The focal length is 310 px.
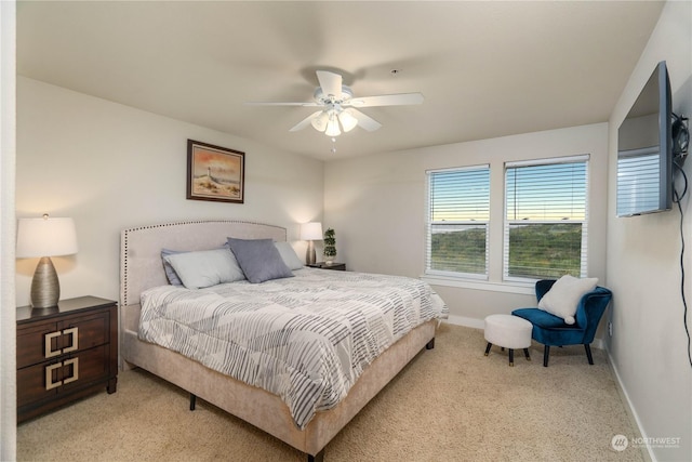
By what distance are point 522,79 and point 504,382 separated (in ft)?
8.13

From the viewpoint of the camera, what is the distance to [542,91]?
8.62 feet

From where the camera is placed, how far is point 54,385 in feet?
7.22

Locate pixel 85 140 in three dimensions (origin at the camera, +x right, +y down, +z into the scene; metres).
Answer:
(-2.26, -0.79, 2.72)

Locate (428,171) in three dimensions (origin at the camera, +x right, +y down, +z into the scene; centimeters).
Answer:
(118, -85, 449)

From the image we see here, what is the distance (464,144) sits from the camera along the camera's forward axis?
420 centimetres

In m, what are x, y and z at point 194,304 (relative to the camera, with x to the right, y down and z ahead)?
(-1.13, 0.55, 2.33)

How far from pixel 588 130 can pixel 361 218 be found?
305cm

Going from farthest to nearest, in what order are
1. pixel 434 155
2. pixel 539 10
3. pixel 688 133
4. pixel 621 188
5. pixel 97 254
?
pixel 434 155 → pixel 97 254 → pixel 621 188 → pixel 539 10 → pixel 688 133

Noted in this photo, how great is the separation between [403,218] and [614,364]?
2.79 meters

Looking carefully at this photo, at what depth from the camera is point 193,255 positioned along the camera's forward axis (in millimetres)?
3057

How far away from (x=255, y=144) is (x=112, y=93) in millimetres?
1731

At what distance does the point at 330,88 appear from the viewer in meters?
2.10

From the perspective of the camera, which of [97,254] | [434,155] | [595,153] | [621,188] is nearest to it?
[621,188]

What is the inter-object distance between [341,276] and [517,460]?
218 cm

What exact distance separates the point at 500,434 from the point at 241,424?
5.58 feet

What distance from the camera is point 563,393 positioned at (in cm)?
250

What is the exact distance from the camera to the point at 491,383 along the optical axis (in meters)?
2.66

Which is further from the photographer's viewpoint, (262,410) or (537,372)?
(537,372)

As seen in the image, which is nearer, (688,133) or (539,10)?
(688,133)

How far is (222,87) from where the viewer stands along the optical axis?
2592 mm

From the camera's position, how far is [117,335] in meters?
2.57

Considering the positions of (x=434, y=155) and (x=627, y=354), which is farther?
(x=434, y=155)
